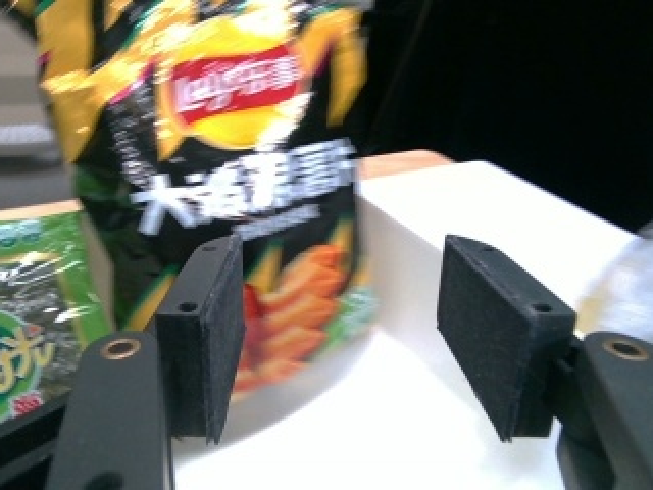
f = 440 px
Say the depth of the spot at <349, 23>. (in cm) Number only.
20.9

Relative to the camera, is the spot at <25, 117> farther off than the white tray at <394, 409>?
Yes

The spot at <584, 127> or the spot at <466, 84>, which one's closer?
spot at <584, 127>

